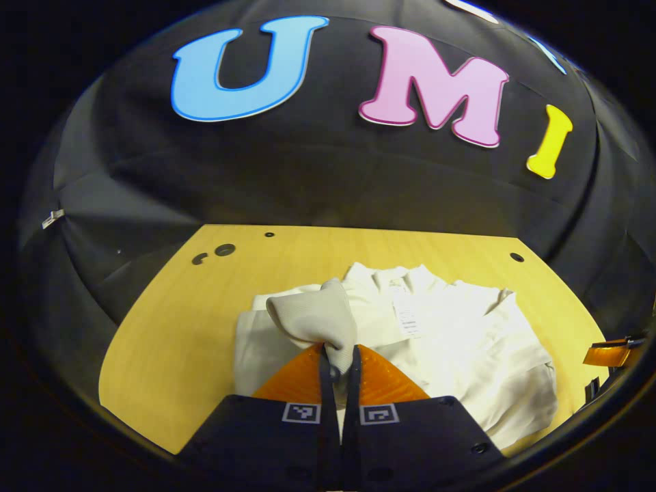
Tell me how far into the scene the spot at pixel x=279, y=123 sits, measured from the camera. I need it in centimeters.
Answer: 36.7 cm
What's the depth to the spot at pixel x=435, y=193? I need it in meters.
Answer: 0.494 m
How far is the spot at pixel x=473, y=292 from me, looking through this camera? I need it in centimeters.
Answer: 36.1 cm
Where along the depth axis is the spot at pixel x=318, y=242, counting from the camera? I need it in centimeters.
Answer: 55.0 cm
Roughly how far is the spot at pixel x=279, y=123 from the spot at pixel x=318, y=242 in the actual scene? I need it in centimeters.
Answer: 33.3 cm
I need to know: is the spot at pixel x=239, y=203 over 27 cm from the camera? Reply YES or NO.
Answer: YES
